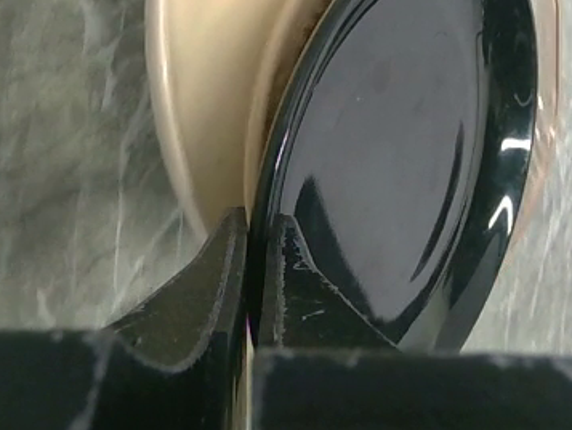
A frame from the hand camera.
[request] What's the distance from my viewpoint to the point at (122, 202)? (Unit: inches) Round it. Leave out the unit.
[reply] 8
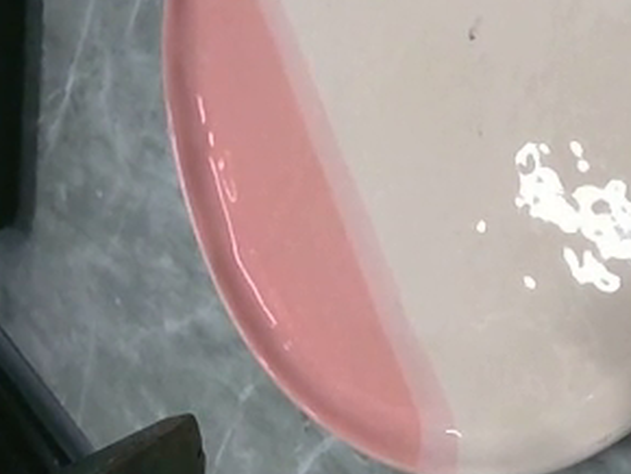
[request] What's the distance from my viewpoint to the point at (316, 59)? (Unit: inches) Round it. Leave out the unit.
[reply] 10
